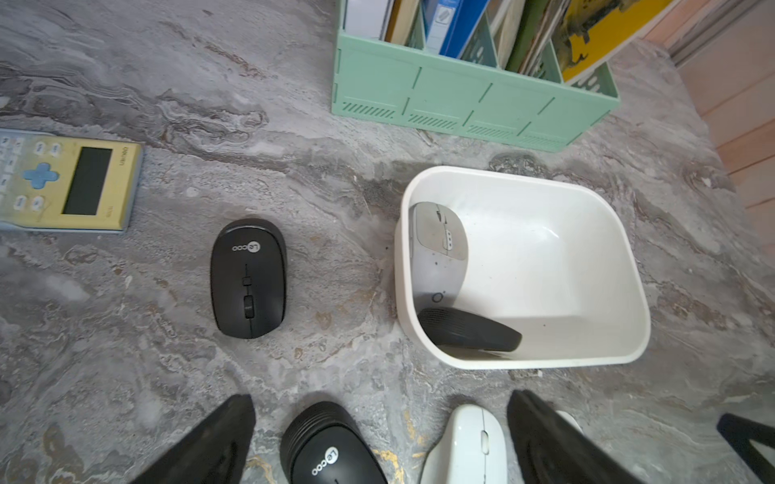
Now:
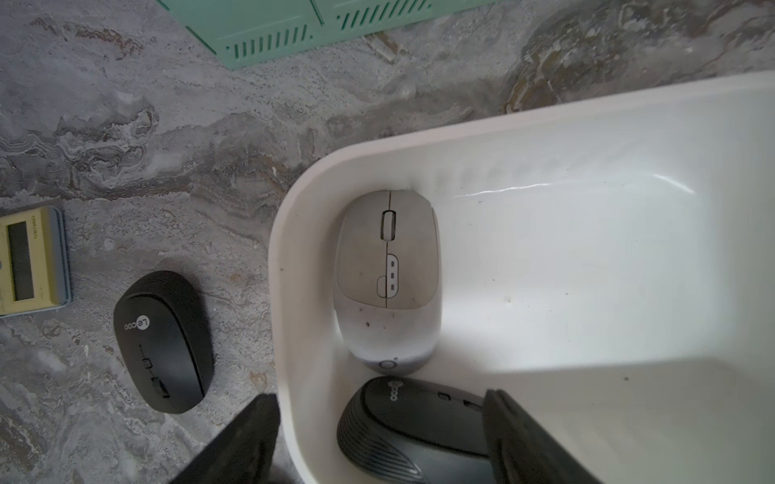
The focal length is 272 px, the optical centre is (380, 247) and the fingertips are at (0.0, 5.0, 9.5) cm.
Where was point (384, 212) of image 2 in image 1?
[436, 211]
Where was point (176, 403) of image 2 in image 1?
[255, 325]
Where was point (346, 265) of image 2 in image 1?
[423, 229]
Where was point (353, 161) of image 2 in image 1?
[443, 173]
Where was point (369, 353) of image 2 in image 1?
[431, 286]
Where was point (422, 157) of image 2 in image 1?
[464, 185]
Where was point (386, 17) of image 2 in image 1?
[431, 125]
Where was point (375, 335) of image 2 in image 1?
[438, 272]
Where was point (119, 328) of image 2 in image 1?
[223, 249]
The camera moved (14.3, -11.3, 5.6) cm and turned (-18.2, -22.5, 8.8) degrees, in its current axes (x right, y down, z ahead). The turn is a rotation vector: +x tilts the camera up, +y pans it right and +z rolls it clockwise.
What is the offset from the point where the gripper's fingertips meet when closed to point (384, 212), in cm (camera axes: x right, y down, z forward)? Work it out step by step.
In image 1: (436, 211)
Lens distortion: small
Without the rotation = (436, 211) rotated by (18.2, 22.5, -8.8) degrees = (564, 77)
Disparity in x = 564 - 384 = 180 px
Pixels from centre = 564 - 380 = 184 px
Depth = (focal length * move right - pixels from centre * move ahead) / disparity = (272 * 14.3 - 184 * 5.6) / 180 = (3889.6 - 1030.4) / 180 = 2859.2 / 180 = 15.9 cm
Right of the camera = (x - centre x) * depth / focal length = (384 - 380) * 15.9 / 272 = 0.2 cm
Down from the camera = (y - centre y) * depth / focal length = (212 - 247) * 15.9 / 272 = -2.0 cm
From the fingertips = (right, down, depth) - fingertips = (0.2, -2.0, 15.9) - (0.0, 5.0, 9.5) = (0.2, -7.0, 6.4) cm
Between the fingers? no
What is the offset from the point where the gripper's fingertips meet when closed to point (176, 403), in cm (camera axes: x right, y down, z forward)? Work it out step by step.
In image 1: (255, 325)
Lens distortion: small
Without the rotation = (255, 325) rotated by (18.2, 22.5, -8.8) degrees = (378, 241)
Disparity in x = 378 - 176 = 202 px
Pixels from centre = 378 - 380 = -2 px
Depth = (focal length * move right - pixels from centre * move ahead) / disparity = (272 * 14.3 - (-2) * 5.6) / 202 = (3889.6 - (-11.2)) / 202 = 3900.8 / 202 = 19.3 cm
Right of the camera: about -14.5 cm
Down from the camera: about 10.4 cm
From the fingertips = (right, down, depth) - fingertips = (-14.5, 10.4, 19.3) - (0.0, 5.0, 9.5) = (-14.5, 5.4, 9.8) cm
Between the fingers? no
